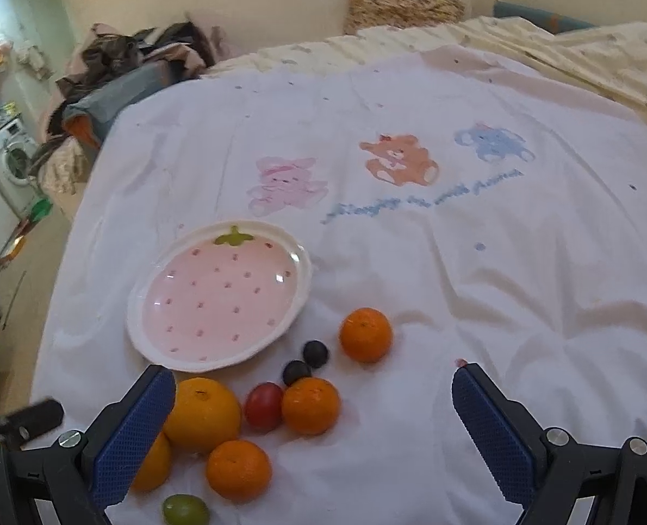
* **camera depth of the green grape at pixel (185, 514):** 158 mm
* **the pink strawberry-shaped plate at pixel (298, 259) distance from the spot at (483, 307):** 185 mm
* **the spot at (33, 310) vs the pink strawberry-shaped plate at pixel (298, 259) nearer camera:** the pink strawberry-shaped plate at pixel (298, 259)
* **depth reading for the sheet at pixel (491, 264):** 296 mm
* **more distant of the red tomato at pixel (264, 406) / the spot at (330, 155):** the spot at (330, 155)
